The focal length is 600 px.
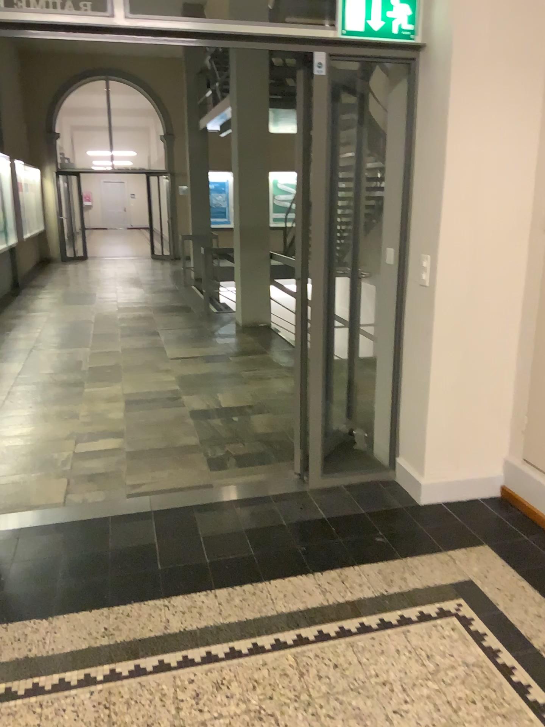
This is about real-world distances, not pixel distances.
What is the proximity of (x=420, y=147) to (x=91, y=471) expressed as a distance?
7.94 ft

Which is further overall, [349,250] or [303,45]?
[349,250]

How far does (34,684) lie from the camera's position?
1.90 meters

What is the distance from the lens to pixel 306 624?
2.16 meters

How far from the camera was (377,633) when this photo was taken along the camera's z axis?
6.97 feet

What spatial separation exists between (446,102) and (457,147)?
0.65 ft

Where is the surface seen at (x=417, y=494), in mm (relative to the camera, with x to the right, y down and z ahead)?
(738, 701, 3057)

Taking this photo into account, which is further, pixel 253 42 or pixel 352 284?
pixel 352 284

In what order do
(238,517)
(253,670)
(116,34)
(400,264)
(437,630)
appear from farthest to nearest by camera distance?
1. (400,264)
2. (238,517)
3. (116,34)
4. (437,630)
5. (253,670)

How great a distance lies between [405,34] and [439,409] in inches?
66.6

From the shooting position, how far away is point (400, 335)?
3279 mm

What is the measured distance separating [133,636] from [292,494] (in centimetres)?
119

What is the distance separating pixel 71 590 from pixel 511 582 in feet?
5.68

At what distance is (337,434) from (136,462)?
3.98 feet

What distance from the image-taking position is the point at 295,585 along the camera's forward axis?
2387 millimetres

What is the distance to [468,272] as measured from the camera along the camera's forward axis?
2.77m

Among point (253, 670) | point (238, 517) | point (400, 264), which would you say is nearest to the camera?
point (253, 670)

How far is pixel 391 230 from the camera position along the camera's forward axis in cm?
324

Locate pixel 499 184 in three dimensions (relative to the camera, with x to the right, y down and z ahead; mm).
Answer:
(1020, -763, 2699)

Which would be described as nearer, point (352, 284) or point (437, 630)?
point (437, 630)

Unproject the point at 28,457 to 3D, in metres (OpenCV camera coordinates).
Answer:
(-1.45, 0.61, 3.60)

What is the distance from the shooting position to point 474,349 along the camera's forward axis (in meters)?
2.88

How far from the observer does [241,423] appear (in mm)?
4105
